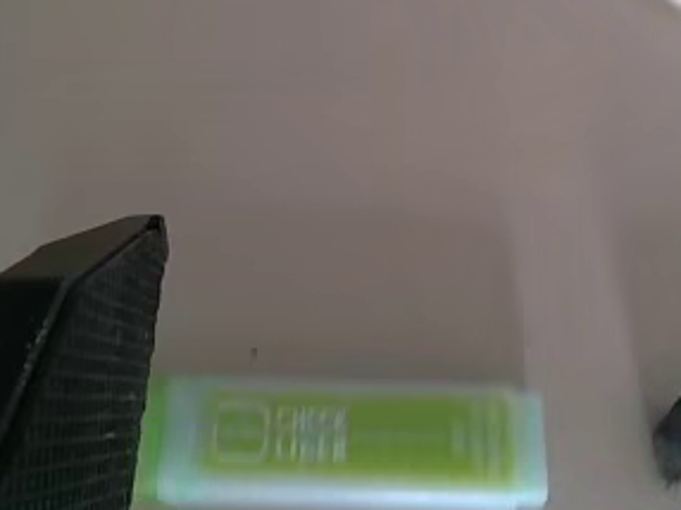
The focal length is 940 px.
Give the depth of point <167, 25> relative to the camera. About 25.7 cm from the camera.
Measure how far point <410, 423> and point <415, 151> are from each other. It comes to 7.4 cm.
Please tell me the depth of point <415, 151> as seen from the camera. Somewhere near 23.9 cm.
